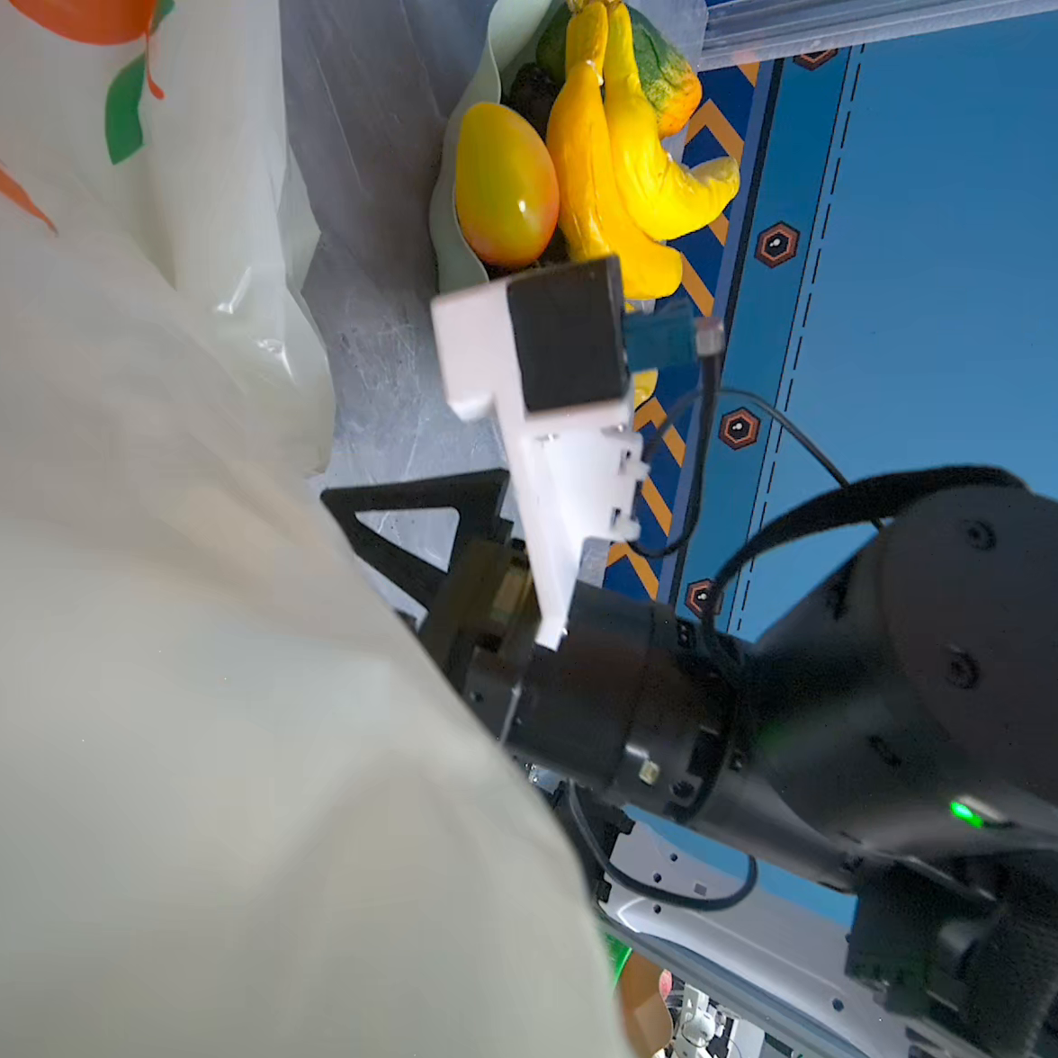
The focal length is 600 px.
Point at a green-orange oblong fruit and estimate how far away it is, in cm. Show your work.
Location: (503, 185)
Edge pixels: (454, 185), (558, 185)
Apparent size = 558 - 454 = 104 px
True size ≈ 4.6 cm
Depth = focal length · true size / apparent size = 600 · 4.6 / 104 = 26.5 cm
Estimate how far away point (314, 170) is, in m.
0.273
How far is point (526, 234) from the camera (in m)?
0.274
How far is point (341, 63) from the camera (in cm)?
27.4
